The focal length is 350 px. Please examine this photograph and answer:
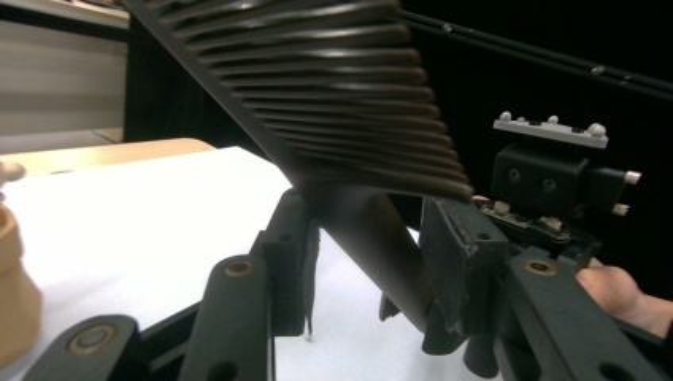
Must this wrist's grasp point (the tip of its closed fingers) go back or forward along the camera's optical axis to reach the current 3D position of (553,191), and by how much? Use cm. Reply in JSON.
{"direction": "forward", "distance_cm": 7.0}

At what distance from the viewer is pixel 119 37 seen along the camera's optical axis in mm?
1063

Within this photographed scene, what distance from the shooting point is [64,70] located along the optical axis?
1.296 m

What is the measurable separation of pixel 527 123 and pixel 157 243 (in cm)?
30.4

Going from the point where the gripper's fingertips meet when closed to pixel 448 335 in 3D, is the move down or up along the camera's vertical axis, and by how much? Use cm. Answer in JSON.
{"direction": "down", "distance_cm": 4.4}

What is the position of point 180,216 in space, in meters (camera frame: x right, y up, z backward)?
(-0.162, -0.027, -0.355)

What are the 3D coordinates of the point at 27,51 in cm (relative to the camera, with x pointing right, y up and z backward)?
(-106.5, 47.9, -118.0)

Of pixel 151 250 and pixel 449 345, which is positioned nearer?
pixel 449 345

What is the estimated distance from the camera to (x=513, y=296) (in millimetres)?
62

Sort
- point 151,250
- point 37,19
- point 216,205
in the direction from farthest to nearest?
point 37,19, point 216,205, point 151,250

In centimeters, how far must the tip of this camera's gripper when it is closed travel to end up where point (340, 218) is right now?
3.0

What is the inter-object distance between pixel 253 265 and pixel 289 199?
0.094ft

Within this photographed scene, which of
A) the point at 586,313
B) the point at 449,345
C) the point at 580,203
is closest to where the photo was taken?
the point at 586,313

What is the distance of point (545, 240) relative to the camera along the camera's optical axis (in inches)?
7.10

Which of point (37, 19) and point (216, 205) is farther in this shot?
point (37, 19)

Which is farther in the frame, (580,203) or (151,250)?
(151,250)

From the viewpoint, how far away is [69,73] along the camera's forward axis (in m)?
1.315

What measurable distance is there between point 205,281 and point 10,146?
1.500 metres

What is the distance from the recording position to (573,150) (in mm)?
186

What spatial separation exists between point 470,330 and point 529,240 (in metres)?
0.135

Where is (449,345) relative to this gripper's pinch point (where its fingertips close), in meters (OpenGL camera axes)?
(0.032, -0.049, -0.012)

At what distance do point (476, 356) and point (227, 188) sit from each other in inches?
13.59

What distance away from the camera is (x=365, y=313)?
30.7 centimetres

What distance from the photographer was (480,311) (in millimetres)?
72

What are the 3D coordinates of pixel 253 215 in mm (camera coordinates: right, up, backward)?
(-98, -28, -403)

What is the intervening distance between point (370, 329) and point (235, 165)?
1.090 feet

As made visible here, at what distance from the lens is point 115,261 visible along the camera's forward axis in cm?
27.2
